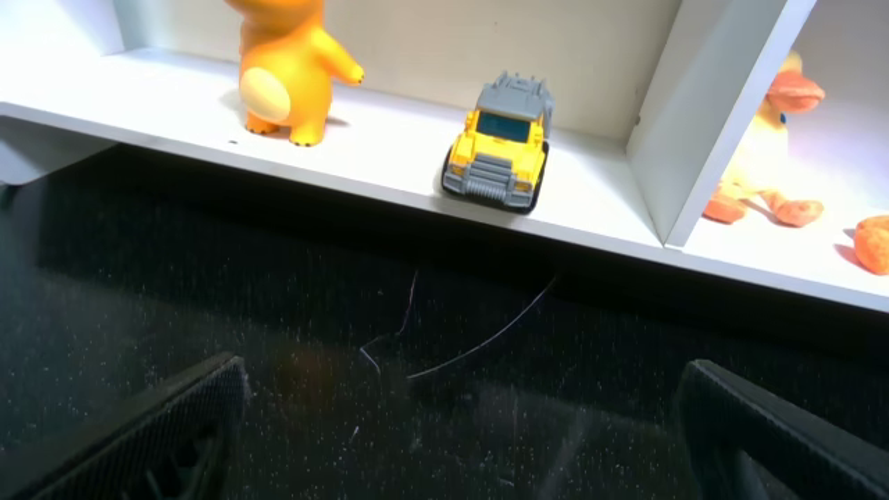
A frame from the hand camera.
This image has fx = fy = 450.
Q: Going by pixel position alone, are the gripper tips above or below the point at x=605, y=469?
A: above
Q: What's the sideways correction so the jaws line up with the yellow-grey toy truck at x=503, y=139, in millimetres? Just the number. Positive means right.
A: +28
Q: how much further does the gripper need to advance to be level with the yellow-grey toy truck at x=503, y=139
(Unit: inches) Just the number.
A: 8.0
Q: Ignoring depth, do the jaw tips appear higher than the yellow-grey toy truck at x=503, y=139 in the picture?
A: no
